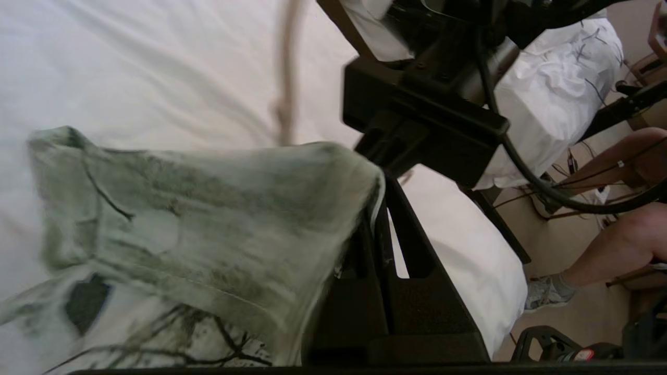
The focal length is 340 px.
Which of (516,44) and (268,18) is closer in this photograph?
(516,44)

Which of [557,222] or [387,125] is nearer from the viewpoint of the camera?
[387,125]

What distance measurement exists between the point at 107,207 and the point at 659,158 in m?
1.745

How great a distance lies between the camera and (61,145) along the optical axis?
0.274 m

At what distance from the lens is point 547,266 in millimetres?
1528

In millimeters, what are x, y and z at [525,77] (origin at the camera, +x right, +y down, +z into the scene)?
(480, -291, 841)

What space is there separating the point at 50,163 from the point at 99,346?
14.7 centimetres

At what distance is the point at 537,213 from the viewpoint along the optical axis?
1674mm

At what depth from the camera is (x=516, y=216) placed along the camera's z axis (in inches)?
62.66

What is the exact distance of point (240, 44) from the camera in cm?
41.8

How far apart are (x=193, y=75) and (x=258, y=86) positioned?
0.074 metres

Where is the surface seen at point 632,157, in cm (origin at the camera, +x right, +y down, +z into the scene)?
(118.4, -14.2, 132.2)

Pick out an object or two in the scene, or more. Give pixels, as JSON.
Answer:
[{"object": "shirt", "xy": [208, 208]}]

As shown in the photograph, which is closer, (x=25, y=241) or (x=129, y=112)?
(x=25, y=241)

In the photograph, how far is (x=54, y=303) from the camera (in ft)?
0.763

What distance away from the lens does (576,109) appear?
890 mm

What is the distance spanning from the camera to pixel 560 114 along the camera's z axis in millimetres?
863

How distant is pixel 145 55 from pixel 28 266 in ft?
0.756
